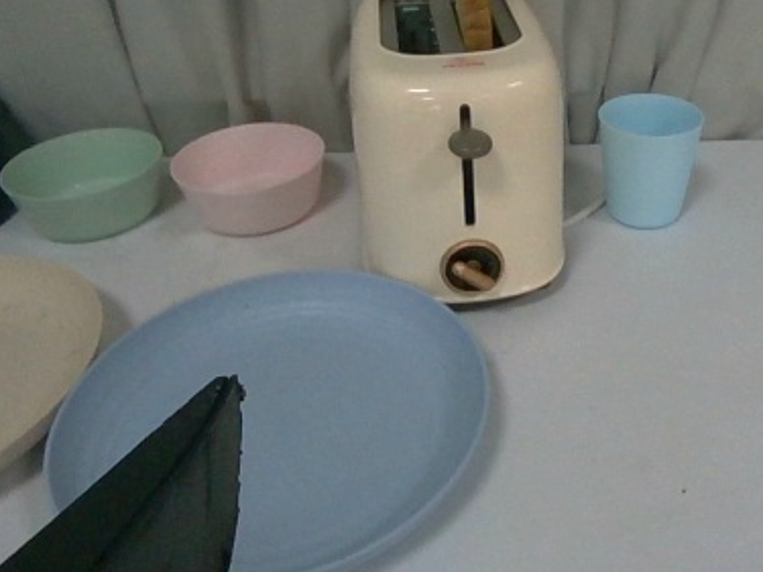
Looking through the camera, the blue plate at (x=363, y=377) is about four hundred seventy-seven millimetres away.
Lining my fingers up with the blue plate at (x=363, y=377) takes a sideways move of seventy-five millimetres to the left.
